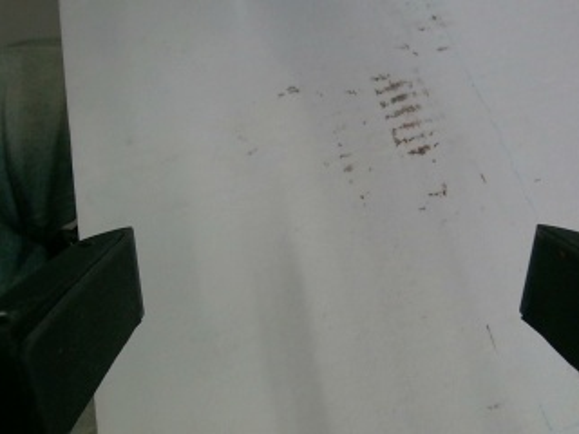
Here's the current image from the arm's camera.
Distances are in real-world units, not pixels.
Query: How far is it from the spot at pixel (241,141) over to the spot at pixel (498,172)?
Result: Roughly 18.2 cm in a straight line.
Query: Hey, which is nearer the camera, the spot at pixel (20,261) or the spot at pixel (241,141)?
Result: The spot at pixel (241,141) is closer to the camera.
Query: Along the viewing direction, how far away is the spot at pixel (125,293)?
Result: 8.7 cm from the camera.
Query: What's the straight distance from the spot at pixel (234,141) over to the spot at pixel (125,293)?
Result: ~20.3 cm
Query: The spot at pixel (315,264) — depth?
Result: The camera is 25.0 cm from the spot at pixel (315,264).
Query: Which is more close to camera, the spot at pixel (232,378) or the spot at pixel (498,172)?
Result: The spot at pixel (232,378) is closest.
Query: What's the distance to the spot at pixel (234,141) from the camera position?
Result: That's 27.7 cm.
